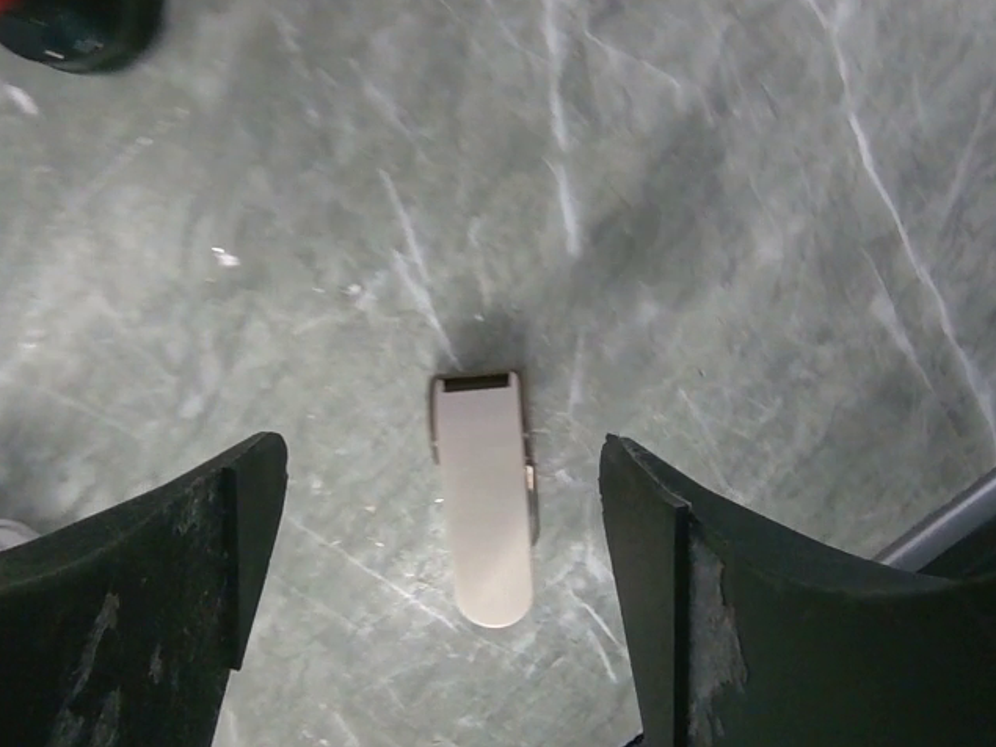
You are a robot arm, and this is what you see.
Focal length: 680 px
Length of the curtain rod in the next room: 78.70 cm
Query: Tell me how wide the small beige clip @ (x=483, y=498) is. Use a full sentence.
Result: The estimated width of the small beige clip @ (x=483, y=498) is 2.5 cm.
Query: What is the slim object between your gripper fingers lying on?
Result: A marbled surface
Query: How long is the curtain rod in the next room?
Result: 78.70 cm
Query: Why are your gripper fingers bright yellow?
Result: They aren't yellow; they're dark, nearly black.
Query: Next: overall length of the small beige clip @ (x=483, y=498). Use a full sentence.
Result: Physically, the small beige clip @ (x=483, y=498) is about 6.9 cm in length.
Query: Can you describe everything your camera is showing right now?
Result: I'm looking down at a grey-green marbled surface with white veins, with a slim pale beige object with one rounded end lying near the middle. My two dark, scuffed gripper fingers reach in from the bottom corners. Parts of other things show at the edges, including a dark, shiny object at the top left and a silvery edge at the right.
